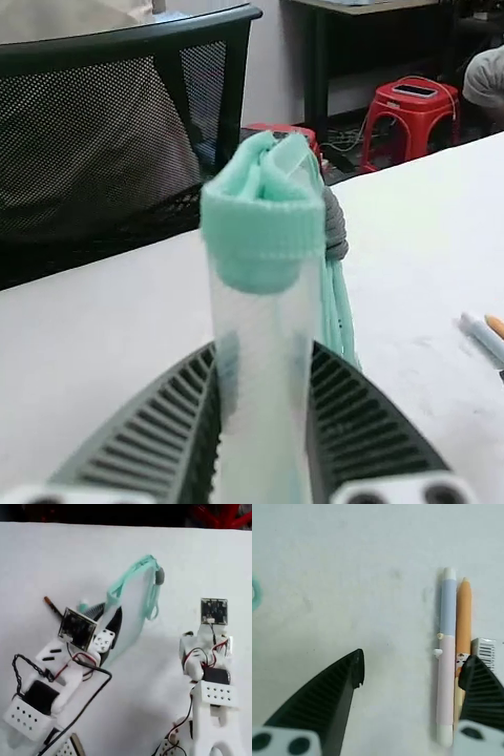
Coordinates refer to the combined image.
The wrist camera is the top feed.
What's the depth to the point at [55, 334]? Roughly 38.4 cm
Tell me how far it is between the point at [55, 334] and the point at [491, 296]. Roughly 35.9 cm
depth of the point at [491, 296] Roughly 39.4 cm
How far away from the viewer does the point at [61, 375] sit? Roughly 35.0 cm
